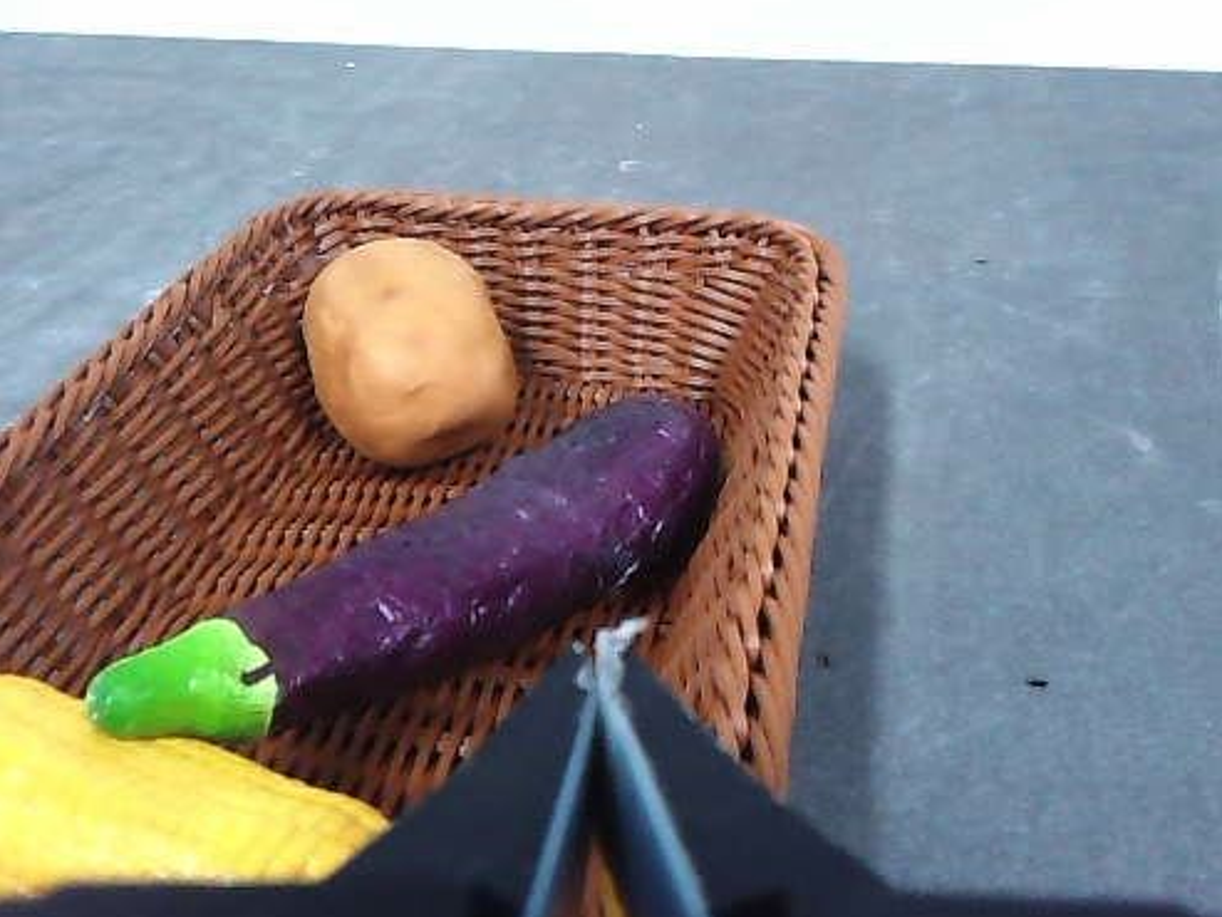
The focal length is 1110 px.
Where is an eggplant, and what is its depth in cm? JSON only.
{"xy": [482, 561], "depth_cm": 24.5}
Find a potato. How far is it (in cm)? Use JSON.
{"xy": [412, 348], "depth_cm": 29.9}
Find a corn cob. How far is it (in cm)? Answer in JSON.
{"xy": [75, 796], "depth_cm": 19.0}
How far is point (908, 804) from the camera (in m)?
0.255
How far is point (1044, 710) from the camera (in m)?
0.276
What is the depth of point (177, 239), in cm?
50.4
